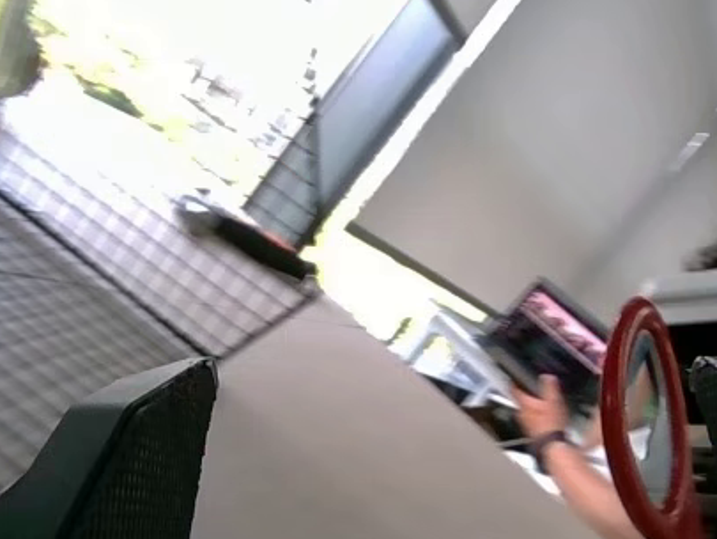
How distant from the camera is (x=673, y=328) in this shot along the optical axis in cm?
19.7

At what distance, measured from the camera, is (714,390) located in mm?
94

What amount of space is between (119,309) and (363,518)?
16.6 centimetres

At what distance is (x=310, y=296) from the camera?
67.4 cm

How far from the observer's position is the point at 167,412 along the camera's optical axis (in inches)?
3.17

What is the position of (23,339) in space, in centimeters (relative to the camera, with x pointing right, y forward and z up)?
(-13.3, 28.4, -2.8)

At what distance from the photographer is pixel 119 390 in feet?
0.265

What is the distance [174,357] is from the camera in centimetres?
36.2

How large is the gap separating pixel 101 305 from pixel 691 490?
0.980 ft

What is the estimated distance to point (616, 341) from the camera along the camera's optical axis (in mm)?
131

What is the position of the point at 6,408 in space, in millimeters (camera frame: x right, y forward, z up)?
(-119, 238, -47)

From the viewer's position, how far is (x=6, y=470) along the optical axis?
0.699ft

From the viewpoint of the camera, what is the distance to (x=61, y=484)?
0.063m

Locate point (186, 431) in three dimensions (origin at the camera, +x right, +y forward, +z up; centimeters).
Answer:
(-2.1, 8.7, -2.0)

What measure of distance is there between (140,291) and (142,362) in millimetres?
85
